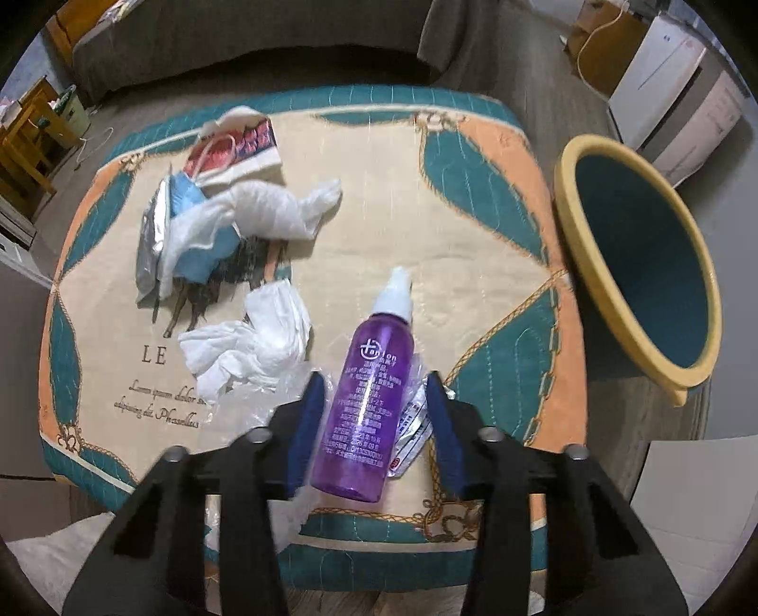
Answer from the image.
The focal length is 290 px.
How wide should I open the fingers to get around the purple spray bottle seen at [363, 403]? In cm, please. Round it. 3 centimetres
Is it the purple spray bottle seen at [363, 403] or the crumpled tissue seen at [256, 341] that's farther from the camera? the crumpled tissue
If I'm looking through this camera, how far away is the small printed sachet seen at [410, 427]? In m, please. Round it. 0.14 metres
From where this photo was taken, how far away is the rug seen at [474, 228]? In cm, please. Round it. 18 centimetres
